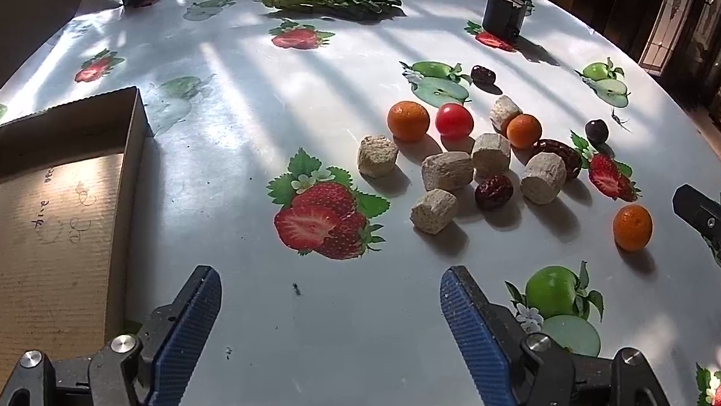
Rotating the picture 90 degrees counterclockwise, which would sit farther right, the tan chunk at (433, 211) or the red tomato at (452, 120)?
the tan chunk
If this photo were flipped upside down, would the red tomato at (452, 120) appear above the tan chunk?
no
